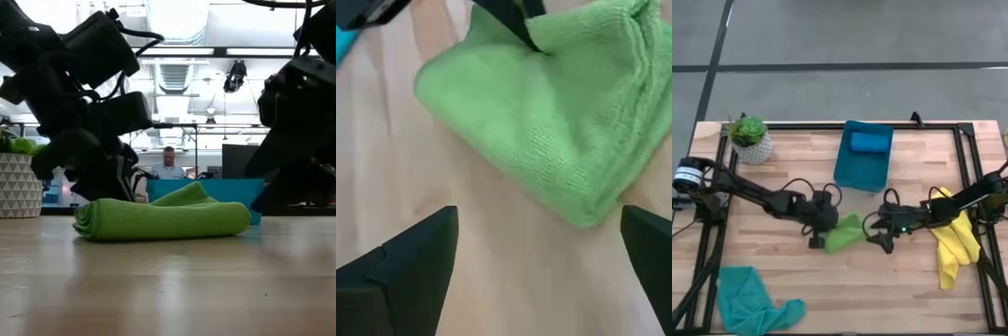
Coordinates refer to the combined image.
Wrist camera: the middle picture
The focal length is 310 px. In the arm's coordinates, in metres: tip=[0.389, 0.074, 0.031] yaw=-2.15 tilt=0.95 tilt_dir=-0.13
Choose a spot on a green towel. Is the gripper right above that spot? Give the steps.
Green towel: at (572, 132)
Going straight down, the gripper lands at: (590, 242)
Gap right in the picture ~ 0.000 m
Gap up in the picture ~ 0.054 m
Picture right, in the arm's axes = (cos(yaw), sin(yaw)) = (cos(-2.15), sin(-2.15)) = (-0.547, -0.837)
Picture up, in the arm's axes = (-sin(yaw), cos(yaw)) = (0.837, -0.547)
Move = gap right * picture right + gap up * picture up = 0.000 * (-0.547, -0.837) + 0.054 * (0.837, -0.547) = (0.045, -0.030) m
New position = tip + move = (0.389, 0.074) + (0.045, -0.030) = (0.434, 0.044) m
Distance to move = sqrt(0.045**2 + (-0.030)**2) = 0.054 m
Lined up (within 0.02 m)? 0.054 >= 0.02, so no
